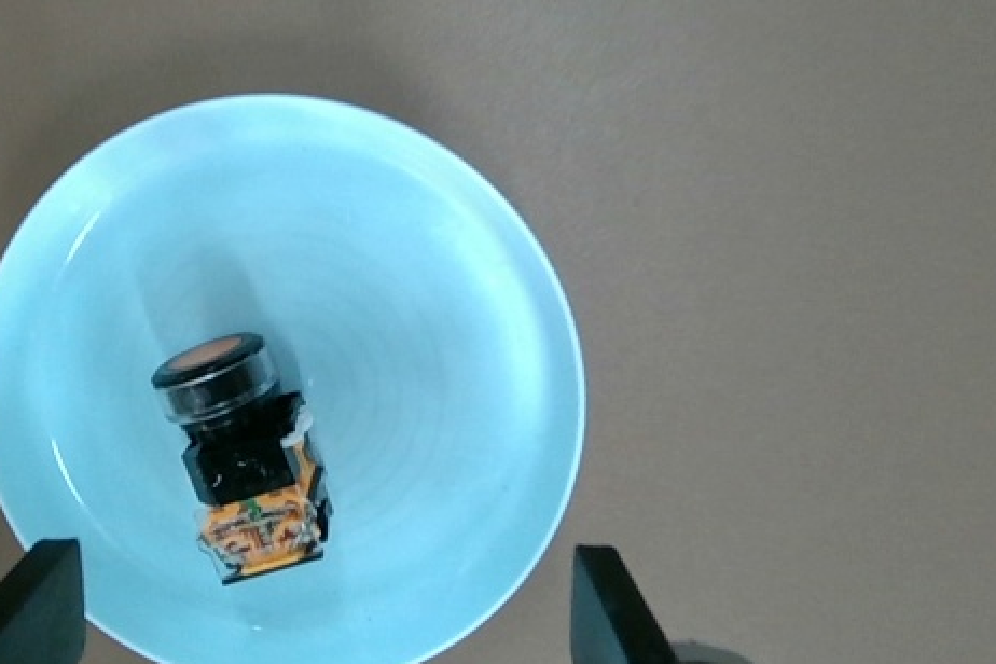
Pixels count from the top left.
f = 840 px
finger alignment to the light blue plate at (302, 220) = 2 cm to the left and 6 cm up.
depth of the light blue plate = 26 cm.
